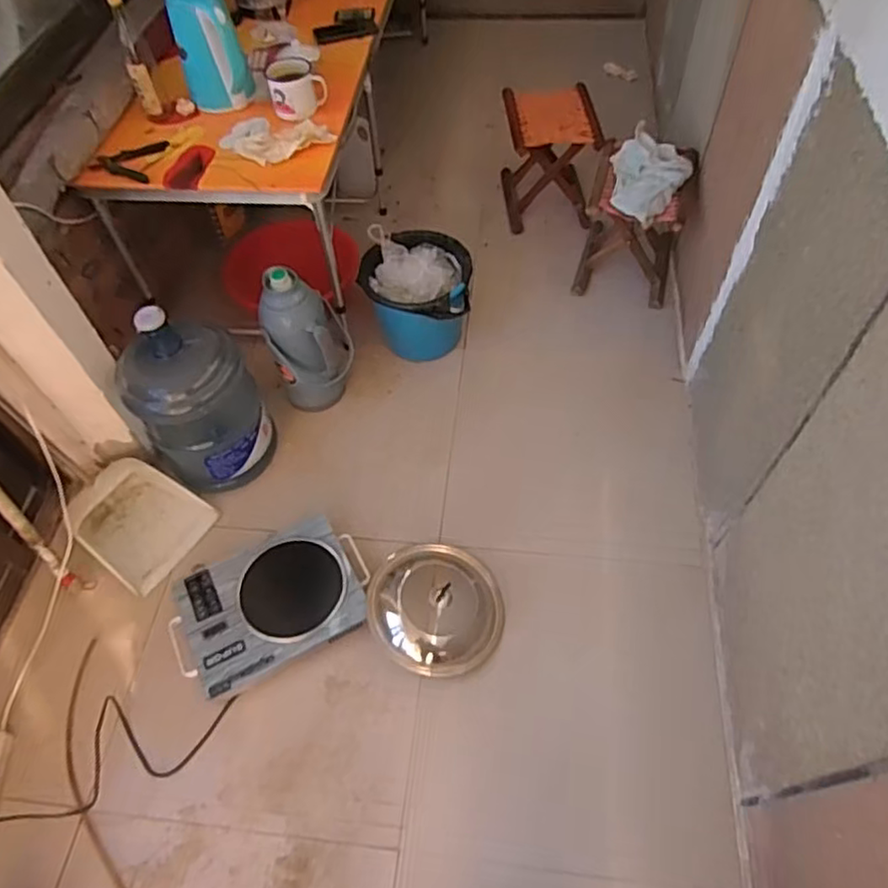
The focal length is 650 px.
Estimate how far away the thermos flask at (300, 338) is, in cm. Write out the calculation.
Opposite edges: (275, 265), (333, 405)
True size ≈ 35.8 cm
Size in pixels = √((333 - 275)² + (405 - 265)²) = 152 px
Distance from the camera = focal length × true size / size in pixels = 650 × 35.8 / 152 = 153.1 cm
